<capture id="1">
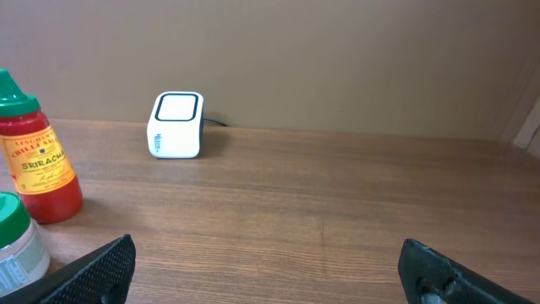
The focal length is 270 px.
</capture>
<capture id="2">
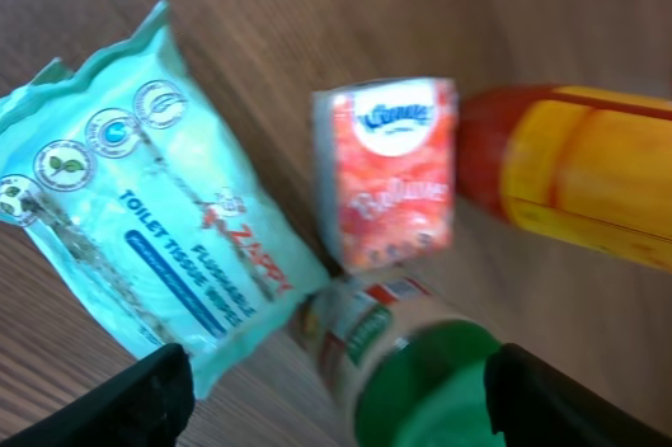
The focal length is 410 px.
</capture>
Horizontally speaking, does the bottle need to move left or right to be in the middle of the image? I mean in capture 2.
left
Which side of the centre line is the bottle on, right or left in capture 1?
left
